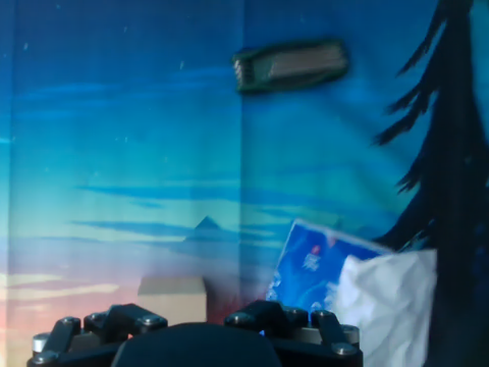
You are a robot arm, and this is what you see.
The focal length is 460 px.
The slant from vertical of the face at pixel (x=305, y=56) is 80°.
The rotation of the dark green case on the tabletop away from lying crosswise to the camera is 7°.
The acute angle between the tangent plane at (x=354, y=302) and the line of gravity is 83°.
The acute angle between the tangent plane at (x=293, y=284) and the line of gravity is 62°.
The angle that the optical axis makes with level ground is 80°.
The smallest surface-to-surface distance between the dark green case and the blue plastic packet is 0.122 m.
